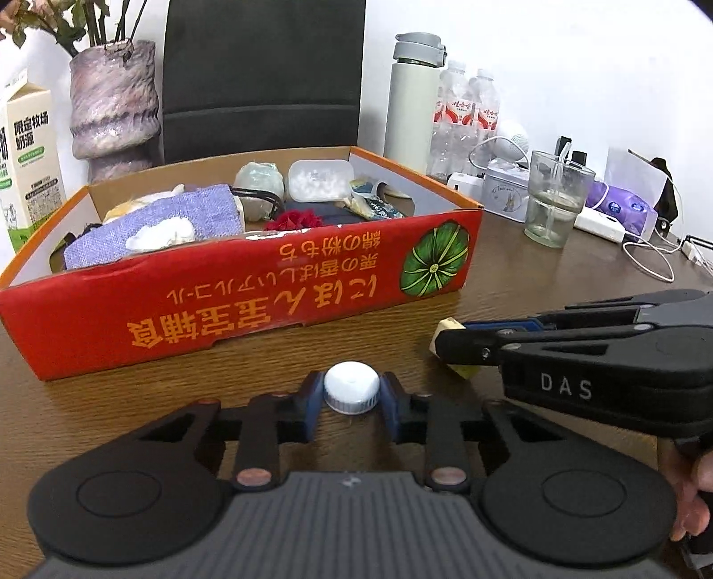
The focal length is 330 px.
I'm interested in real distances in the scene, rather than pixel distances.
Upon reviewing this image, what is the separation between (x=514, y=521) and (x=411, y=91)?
1.455ft

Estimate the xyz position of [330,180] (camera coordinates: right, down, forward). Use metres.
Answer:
(-0.021, -0.112, 0.302)

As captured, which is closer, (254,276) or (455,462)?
(455,462)

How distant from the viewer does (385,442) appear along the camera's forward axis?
0.148 metres

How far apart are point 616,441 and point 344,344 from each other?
7.30 inches

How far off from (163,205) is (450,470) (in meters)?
0.236

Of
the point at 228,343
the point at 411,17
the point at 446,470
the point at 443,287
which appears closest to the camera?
the point at 446,470

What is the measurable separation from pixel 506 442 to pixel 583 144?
37.12 inches

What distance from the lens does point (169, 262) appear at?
145mm

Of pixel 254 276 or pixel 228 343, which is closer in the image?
pixel 254 276

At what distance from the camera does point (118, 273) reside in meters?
0.134

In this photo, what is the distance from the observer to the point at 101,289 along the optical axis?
0.133m

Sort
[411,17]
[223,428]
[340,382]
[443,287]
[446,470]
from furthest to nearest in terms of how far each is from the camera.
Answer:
[411,17] → [443,287] → [340,382] → [223,428] → [446,470]

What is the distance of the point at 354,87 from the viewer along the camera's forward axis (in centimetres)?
36.4

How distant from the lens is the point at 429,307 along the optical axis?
239 millimetres

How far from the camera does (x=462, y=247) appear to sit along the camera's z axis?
22.8cm

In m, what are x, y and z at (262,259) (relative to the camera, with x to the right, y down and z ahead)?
(-0.046, -0.020, 0.167)

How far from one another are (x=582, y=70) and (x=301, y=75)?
72.4 cm

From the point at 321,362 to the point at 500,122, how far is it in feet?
2.075

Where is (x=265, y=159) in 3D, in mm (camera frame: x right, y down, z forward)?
(-99, -157, 345)

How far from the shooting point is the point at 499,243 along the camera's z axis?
34.8 cm

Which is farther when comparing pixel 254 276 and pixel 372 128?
pixel 372 128

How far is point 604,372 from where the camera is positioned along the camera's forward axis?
70mm
